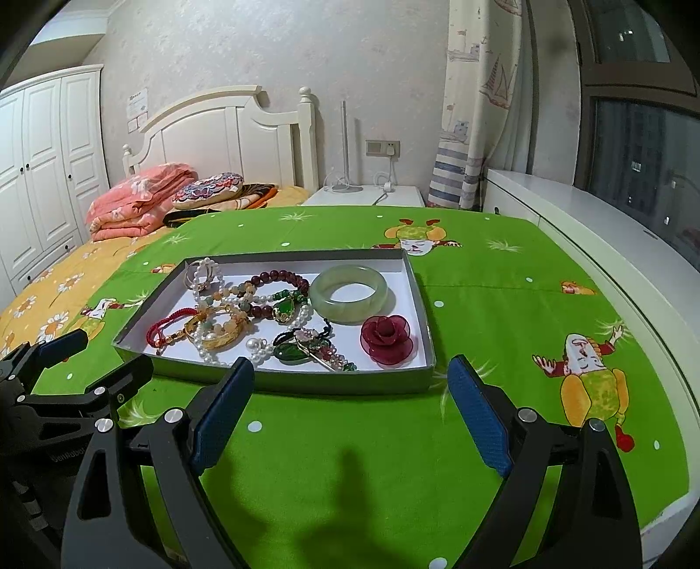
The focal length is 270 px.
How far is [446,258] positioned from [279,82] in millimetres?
1387

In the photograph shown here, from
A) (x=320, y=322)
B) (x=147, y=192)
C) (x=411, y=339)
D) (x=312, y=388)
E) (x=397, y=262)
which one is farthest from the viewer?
(x=147, y=192)

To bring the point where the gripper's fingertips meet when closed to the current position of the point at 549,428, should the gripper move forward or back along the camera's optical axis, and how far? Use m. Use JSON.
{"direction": "back", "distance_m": 0.071}

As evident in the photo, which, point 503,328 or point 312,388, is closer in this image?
point 312,388

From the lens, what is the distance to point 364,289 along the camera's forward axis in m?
0.289

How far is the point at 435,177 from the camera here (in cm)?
102.4

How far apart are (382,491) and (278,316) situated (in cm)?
17.4

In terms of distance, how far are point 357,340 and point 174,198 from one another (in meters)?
1.238

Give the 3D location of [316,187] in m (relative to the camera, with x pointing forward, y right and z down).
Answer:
(1.387, -0.191, -0.553)

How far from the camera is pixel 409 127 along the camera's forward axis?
1.159 meters

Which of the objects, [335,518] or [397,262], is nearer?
[335,518]

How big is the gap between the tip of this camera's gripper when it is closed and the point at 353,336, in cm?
10.3

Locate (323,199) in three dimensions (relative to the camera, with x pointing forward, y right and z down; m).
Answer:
(1.166, -0.125, -0.403)

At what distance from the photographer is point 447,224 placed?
0.447 m

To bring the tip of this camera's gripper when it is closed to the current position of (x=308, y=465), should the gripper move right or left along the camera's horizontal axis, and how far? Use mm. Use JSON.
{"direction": "left", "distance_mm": 28}

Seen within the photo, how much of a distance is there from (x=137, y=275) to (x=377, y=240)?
408 mm

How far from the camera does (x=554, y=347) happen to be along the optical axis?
0.662 ft

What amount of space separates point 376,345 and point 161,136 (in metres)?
1.970

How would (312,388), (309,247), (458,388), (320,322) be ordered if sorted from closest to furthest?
1. (458,388)
2. (312,388)
3. (320,322)
4. (309,247)

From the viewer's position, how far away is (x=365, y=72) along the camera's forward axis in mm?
1016

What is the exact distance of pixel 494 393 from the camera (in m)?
0.082

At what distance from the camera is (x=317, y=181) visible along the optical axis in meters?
1.376

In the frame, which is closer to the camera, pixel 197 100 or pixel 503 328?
pixel 503 328

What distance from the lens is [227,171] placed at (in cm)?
137.0

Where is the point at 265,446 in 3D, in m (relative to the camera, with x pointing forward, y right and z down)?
(0.151, -0.058, 0.105)

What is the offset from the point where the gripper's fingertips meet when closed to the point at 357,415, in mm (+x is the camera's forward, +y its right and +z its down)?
(43, 3, 50)

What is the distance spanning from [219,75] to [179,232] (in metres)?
1.311
